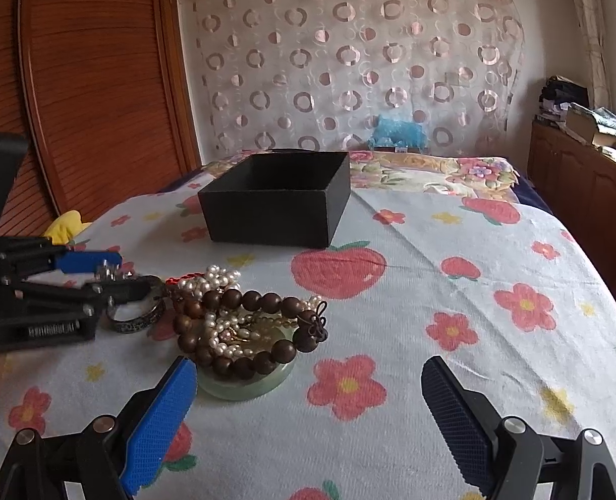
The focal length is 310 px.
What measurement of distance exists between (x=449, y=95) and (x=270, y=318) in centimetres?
208.4

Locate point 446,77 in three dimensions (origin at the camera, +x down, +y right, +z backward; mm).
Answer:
(-1141, 885, -1654)

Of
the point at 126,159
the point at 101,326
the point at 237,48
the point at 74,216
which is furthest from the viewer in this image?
the point at 237,48

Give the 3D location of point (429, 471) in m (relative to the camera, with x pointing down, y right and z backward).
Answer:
(0.103, 0.058, -0.111)

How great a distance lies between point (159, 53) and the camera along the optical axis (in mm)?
1056

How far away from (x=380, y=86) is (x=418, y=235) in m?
1.917

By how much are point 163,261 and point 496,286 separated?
0.310 metres

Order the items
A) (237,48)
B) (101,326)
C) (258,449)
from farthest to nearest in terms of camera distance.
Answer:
(237,48) → (101,326) → (258,449)

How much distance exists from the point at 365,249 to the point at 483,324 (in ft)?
0.409

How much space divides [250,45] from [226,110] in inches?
20.92

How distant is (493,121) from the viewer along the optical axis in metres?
1.682

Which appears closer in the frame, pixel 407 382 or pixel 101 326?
pixel 407 382

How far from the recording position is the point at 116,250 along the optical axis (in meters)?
0.330

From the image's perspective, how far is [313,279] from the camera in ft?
0.808

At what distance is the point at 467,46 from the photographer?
1478mm

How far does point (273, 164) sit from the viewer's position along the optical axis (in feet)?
1.231

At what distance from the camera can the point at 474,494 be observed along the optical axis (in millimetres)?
95

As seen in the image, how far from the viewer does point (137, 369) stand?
7.03 inches

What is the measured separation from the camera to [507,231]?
28.6cm

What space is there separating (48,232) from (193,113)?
196.9cm

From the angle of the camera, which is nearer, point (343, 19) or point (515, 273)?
point (515, 273)

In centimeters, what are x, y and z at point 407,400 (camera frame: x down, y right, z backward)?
(8.1, 5.4, -14.8)

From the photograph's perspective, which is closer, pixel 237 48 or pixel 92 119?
pixel 92 119
